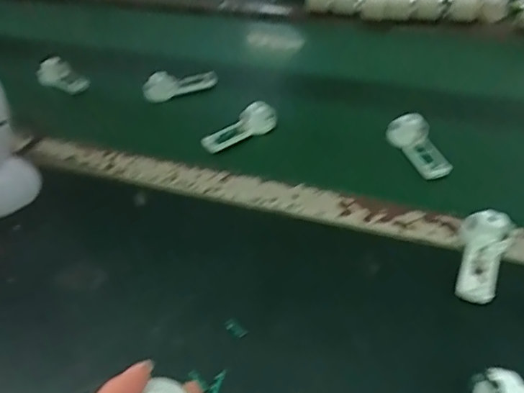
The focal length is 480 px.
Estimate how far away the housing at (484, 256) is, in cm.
40.8
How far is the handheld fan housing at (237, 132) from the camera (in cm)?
57.5
